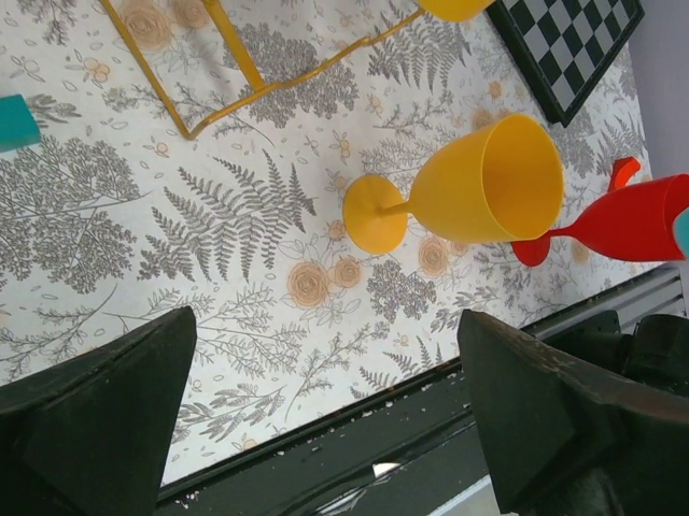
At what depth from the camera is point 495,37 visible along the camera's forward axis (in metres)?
0.56

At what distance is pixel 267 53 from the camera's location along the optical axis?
0.40 meters

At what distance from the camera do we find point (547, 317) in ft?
1.92

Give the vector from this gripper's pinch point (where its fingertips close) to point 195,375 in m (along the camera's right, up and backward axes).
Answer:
(-0.107, -0.068, -0.195)

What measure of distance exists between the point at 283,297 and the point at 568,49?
1.652 ft

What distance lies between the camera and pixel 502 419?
0.11 meters

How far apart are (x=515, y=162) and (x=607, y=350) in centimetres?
30.9

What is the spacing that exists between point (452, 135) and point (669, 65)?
0.46 meters

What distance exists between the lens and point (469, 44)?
53.3 centimetres

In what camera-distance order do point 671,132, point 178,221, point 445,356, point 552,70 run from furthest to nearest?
point 671,132 > point 552,70 > point 445,356 > point 178,221

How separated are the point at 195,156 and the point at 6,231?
5.35 inches

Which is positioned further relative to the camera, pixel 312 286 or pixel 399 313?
pixel 399 313

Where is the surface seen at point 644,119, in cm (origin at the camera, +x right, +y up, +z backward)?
(47.7, 22.0, -74.2)

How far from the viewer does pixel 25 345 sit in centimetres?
28.9

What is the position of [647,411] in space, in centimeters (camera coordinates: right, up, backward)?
(4.5, -2.3, -6.8)

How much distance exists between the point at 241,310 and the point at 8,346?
0.15m

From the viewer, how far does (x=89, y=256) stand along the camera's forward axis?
31.3cm

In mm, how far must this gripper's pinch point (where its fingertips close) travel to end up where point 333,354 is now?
266

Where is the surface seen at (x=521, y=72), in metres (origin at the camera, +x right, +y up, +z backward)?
(0.219, 0.230, -0.577)

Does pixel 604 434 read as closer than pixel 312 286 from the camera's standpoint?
Yes

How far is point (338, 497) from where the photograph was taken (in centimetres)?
39.7

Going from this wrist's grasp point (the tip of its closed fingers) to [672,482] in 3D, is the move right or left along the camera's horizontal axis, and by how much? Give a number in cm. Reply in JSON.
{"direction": "right", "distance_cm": 4.7}

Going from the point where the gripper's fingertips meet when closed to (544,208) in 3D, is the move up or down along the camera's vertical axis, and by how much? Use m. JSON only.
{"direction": "up", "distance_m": 0.055}

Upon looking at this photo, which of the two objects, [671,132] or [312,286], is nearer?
[312,286]

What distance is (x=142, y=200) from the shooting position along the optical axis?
0.33m

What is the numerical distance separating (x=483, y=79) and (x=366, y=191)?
228 millimetres

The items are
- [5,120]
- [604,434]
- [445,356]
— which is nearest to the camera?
[604,434]
